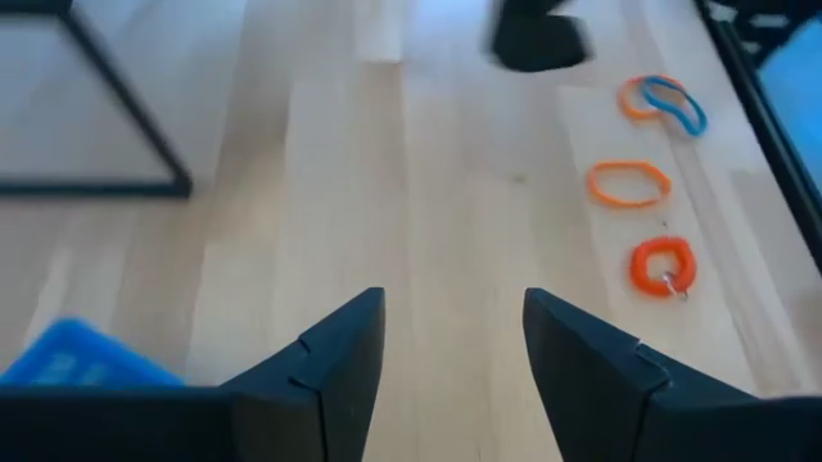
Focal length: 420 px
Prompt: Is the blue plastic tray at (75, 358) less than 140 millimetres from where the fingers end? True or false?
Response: false

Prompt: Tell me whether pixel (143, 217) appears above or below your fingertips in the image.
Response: above

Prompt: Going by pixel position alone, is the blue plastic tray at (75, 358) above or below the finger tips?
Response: below

